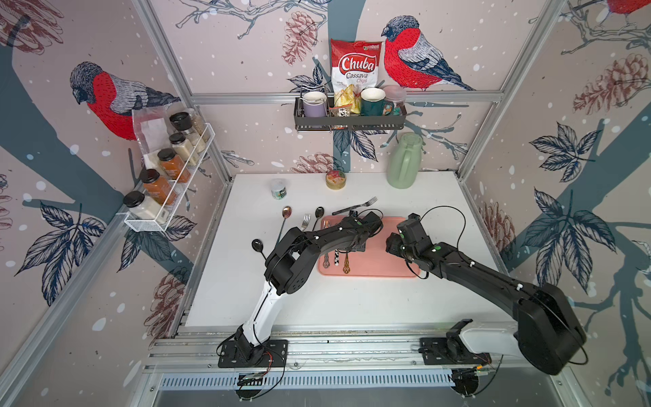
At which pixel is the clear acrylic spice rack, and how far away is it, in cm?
(151, 212), 63.0 cm
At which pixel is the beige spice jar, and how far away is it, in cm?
(181, 147), 77.0 cm
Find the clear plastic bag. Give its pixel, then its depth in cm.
(152, 125), 71.2 cm
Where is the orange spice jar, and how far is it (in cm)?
(161, 190), 67.5 cm
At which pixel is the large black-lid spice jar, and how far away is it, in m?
(181, 121), 0.796 m
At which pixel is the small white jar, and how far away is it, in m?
(278, 186), 1.111 m
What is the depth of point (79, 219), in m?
0.552
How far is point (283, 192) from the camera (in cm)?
112.2
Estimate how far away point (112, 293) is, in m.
0.630
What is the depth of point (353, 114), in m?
0.888
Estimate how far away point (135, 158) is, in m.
0.697
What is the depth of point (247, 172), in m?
1.256
